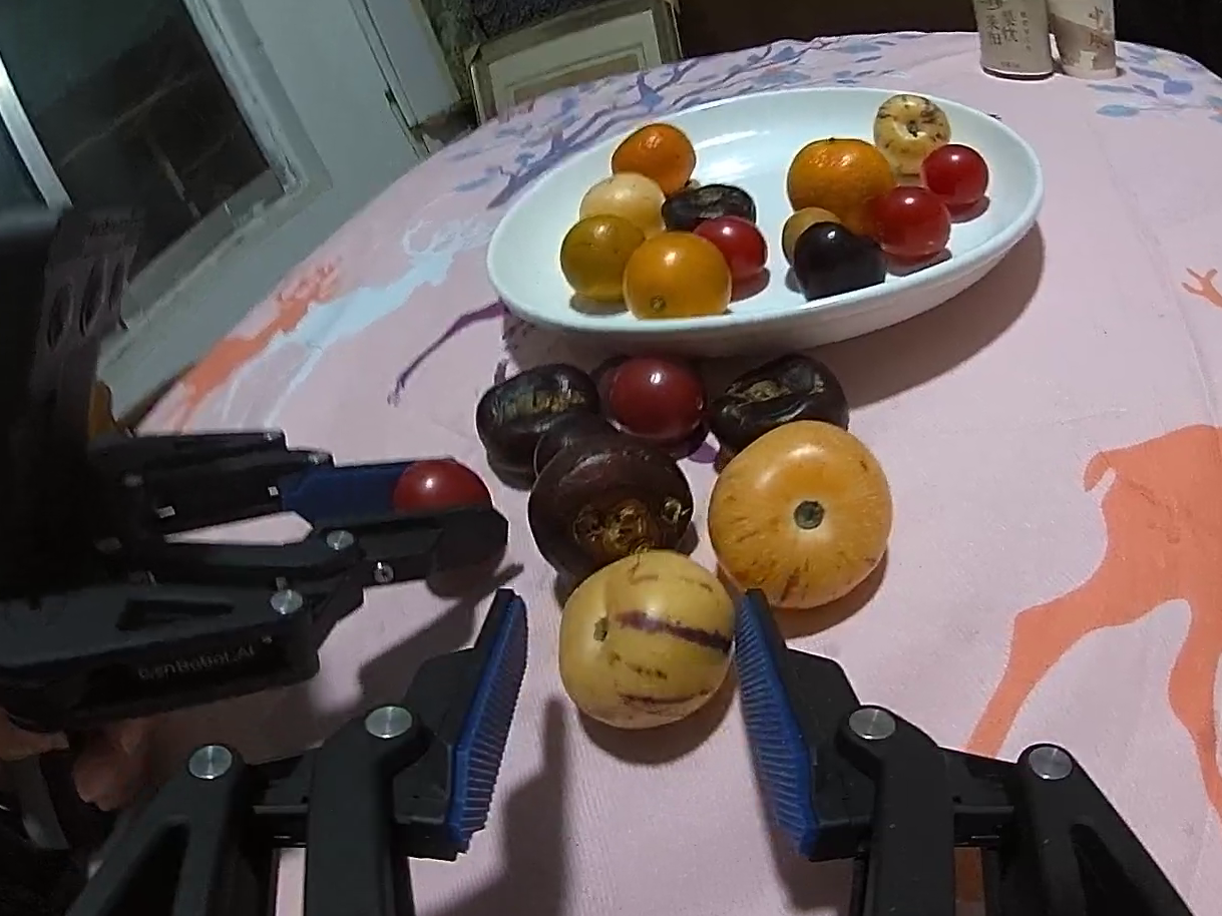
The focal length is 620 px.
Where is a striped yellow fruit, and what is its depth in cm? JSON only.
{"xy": [647, 639], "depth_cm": 11.4}
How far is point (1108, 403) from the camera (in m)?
0.15
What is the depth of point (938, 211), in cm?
19.6
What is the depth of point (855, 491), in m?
0.13
